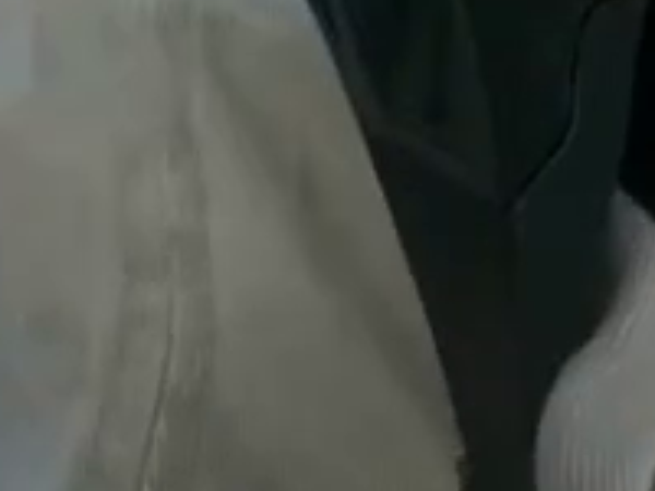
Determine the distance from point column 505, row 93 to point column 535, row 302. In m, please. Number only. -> 0.020
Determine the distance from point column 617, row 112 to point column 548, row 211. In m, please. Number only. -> 0.010
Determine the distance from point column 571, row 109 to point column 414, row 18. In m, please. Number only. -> 0.016
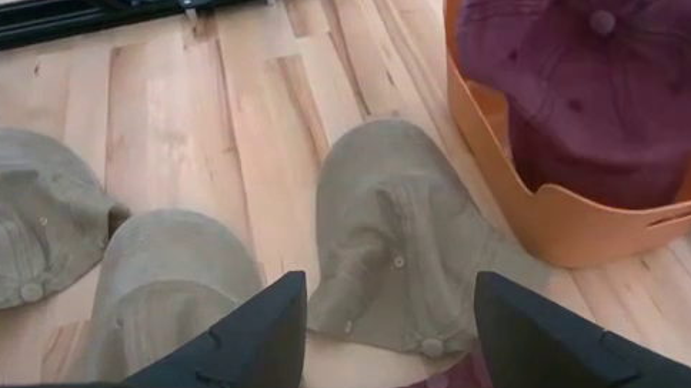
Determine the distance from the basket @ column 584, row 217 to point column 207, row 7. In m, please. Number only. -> 0.537
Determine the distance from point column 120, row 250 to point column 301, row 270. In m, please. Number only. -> 0.152
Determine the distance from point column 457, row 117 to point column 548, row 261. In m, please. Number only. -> 0.177
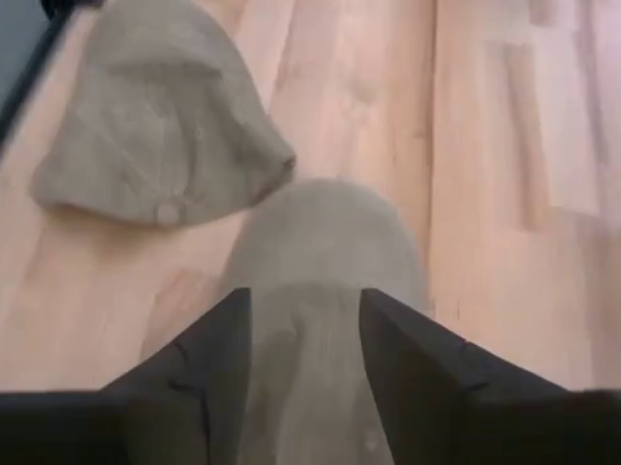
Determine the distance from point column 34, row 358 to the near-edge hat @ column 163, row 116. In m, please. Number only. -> 0.184
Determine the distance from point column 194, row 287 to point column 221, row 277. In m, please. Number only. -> 0.020
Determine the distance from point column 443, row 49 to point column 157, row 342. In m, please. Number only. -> 0.363
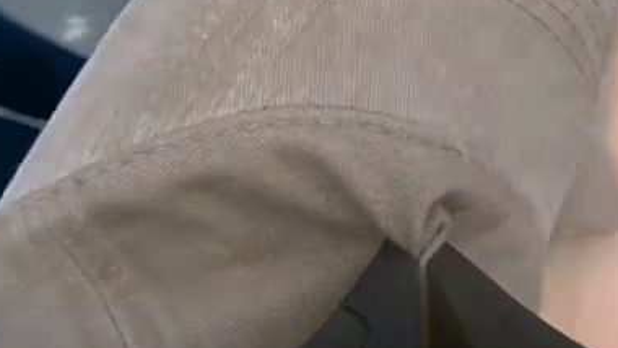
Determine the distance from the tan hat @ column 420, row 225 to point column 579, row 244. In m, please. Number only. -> 0.305
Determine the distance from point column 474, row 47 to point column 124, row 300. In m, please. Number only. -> 0.092
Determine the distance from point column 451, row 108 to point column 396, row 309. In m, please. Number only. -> 0.053
